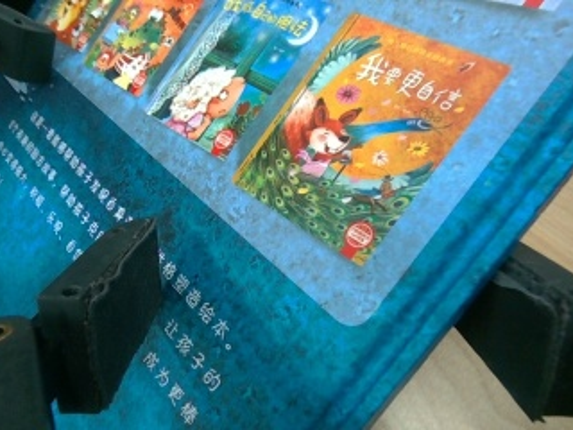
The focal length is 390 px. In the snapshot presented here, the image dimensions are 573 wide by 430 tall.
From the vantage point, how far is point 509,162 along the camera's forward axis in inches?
2.58

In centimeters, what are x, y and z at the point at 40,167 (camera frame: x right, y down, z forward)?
(-8.8, -1.7, 13.4)

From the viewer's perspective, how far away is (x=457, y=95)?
0.233 feet

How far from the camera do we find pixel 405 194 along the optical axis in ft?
0.23

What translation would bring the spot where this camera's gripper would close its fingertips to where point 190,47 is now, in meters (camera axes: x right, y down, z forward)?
(-0.033, -0.059, 0.007)

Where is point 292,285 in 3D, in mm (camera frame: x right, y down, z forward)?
(1, 14, 77)

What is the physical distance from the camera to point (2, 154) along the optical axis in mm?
154

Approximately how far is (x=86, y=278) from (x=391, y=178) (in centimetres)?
5.6

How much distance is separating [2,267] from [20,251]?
0.01 metres

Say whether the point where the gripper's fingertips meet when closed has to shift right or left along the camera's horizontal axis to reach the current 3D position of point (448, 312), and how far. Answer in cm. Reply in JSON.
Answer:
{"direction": "right", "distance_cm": 2.4}

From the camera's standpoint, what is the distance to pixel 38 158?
0.14 m

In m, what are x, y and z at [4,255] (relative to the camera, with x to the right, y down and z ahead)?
(-0.100, 0.014, 0.132)

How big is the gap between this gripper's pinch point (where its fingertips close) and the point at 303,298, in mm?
38

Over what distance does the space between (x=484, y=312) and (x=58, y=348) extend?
74 mm

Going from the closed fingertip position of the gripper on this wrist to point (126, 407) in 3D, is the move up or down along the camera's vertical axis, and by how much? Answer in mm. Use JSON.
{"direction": "down", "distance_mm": 41}

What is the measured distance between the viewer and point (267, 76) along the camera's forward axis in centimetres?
9.1

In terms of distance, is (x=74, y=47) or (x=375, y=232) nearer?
(x=375, y=232)

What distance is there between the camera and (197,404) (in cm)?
8.2

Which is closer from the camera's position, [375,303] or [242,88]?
[375,303]

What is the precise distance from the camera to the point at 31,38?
0.448 ft

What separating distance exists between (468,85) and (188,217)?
0.210 feet

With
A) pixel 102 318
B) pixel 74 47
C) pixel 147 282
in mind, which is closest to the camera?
pixel 102 318

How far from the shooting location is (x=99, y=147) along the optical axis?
0.383 feet

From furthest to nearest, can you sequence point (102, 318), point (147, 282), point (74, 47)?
point (74, 47)
point (147, 282)
point (102, 318)

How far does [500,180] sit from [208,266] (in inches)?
2.33

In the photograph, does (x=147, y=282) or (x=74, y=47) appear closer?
(x=147, y=282)

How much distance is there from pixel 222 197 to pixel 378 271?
1.51 inches
